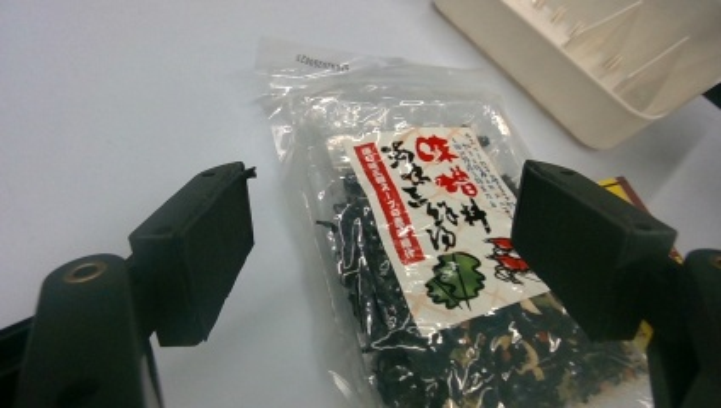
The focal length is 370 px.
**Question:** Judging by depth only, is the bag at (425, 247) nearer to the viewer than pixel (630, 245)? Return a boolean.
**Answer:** False

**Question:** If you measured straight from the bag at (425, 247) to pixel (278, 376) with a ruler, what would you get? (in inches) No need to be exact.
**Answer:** Around 4 in.

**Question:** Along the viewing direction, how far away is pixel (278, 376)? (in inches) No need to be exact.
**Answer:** Around 7 in.

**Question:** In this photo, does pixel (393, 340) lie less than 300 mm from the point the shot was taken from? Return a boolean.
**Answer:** True

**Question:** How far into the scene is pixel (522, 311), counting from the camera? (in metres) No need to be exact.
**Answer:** Around 0.19 m.

